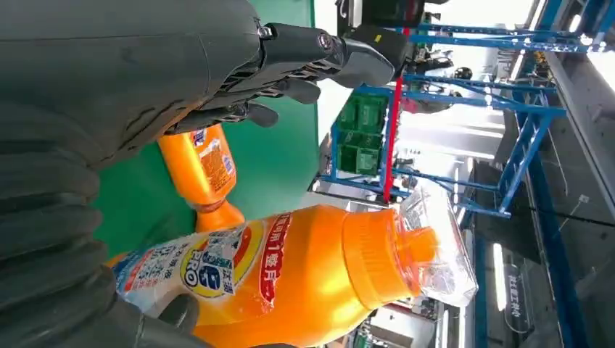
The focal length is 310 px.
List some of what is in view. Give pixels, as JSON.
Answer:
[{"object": "held bottle", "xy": [304, 283]}]

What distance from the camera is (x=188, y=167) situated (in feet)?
1.142
